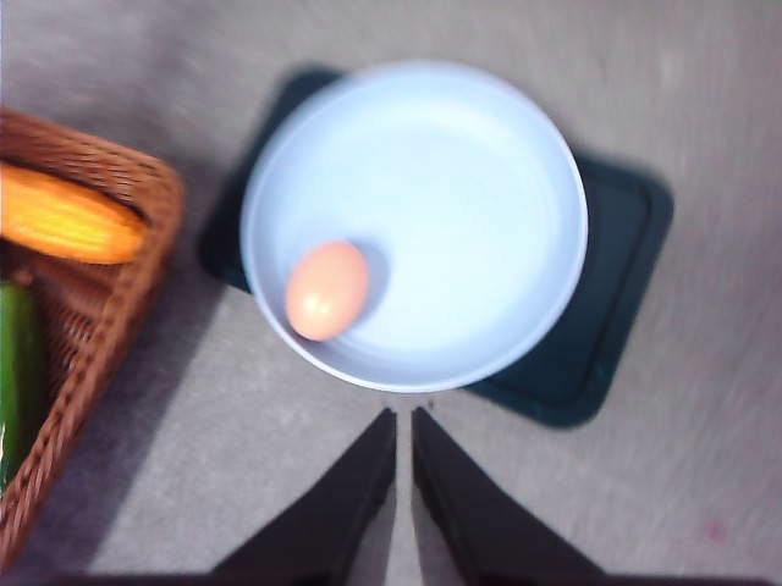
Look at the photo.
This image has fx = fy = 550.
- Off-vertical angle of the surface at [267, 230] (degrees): 41°
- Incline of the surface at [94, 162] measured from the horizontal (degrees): 70°
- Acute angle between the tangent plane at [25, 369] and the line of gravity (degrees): 7°
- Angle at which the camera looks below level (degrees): 72°
